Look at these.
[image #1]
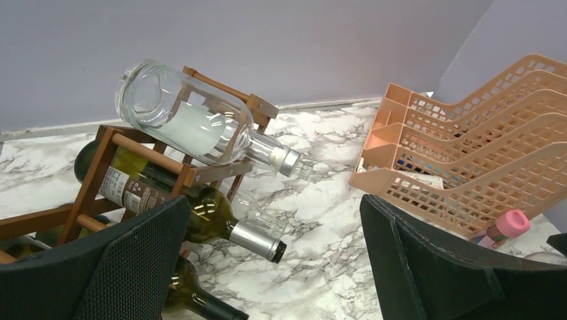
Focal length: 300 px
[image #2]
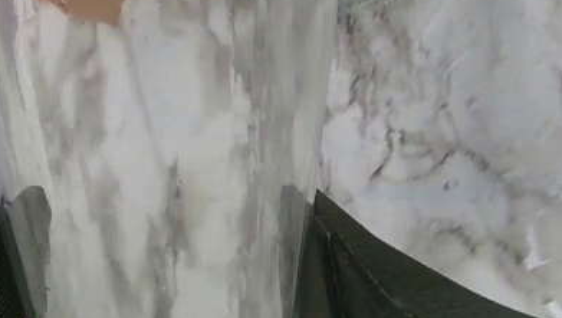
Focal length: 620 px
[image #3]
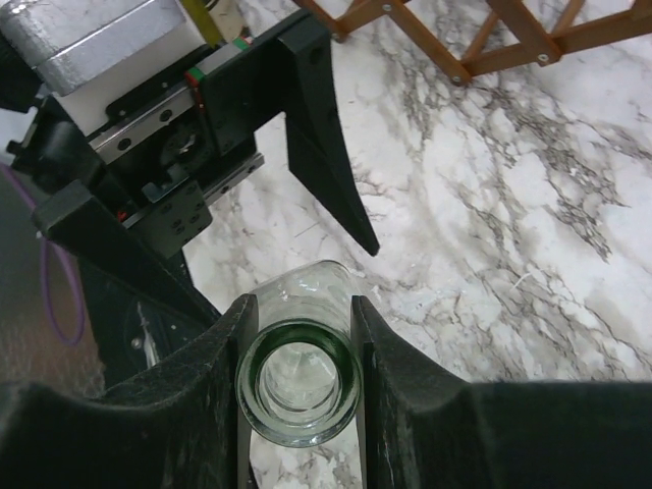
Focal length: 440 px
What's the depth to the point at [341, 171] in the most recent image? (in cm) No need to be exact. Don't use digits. twenty-two centimetres
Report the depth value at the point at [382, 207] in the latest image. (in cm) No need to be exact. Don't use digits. forty-six centimetres
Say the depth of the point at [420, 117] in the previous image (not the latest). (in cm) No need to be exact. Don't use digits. thirty centimetres
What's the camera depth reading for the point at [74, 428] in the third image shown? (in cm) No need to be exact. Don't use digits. four centimetres
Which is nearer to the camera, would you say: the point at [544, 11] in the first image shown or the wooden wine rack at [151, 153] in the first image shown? the wooden wine rack at [151, 153] in the first image shown
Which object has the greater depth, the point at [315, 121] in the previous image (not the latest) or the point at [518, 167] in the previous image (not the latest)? the point at [315, 121] in the previous image (not the latest)
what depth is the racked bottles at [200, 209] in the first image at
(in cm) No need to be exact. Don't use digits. thirty-seven centimetres
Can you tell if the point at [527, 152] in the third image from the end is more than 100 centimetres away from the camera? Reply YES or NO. NO
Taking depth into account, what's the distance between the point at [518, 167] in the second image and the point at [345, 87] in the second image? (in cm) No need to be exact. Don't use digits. nine centimetres
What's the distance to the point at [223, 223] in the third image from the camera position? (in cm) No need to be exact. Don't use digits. forty-nine centimetres
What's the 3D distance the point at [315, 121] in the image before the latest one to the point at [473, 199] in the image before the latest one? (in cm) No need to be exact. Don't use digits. nine centimetres
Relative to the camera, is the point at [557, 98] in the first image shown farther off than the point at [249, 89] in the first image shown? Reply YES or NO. NO
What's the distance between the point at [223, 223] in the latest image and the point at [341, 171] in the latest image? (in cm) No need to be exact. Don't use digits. thirty centimetres
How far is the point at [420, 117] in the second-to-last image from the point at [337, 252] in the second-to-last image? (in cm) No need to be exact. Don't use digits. twenty centimetres
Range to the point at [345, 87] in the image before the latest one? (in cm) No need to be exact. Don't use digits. thirty-three centimetres
